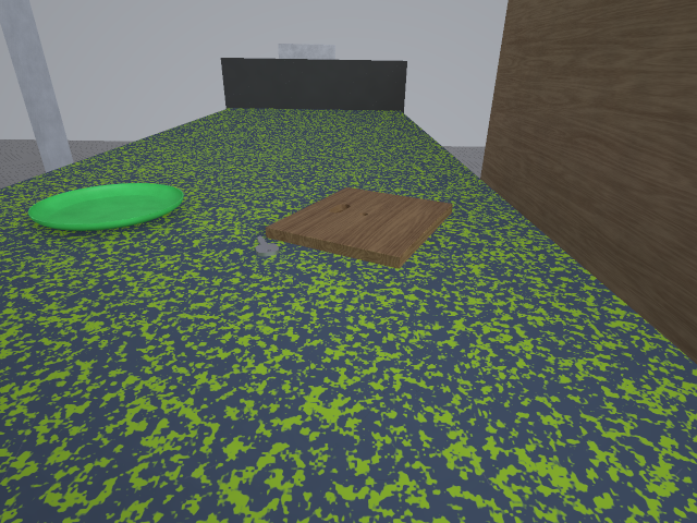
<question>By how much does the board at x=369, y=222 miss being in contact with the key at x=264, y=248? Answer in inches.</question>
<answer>around 0.2 inches</answer>
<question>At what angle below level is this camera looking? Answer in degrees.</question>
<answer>around 26°</answer>
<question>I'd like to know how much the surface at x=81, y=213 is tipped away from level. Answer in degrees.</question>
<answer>around 0°</answer>
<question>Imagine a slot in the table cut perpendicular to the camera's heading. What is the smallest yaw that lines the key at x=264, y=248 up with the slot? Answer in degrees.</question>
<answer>around 67°</answer>
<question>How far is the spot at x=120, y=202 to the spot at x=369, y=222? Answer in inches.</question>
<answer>around 11.3 inches</answer>
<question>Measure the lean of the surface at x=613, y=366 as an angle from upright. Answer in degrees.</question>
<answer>around 90°</answer>
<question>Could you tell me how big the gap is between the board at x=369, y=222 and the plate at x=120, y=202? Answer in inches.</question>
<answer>around 4.4 inches</answer>
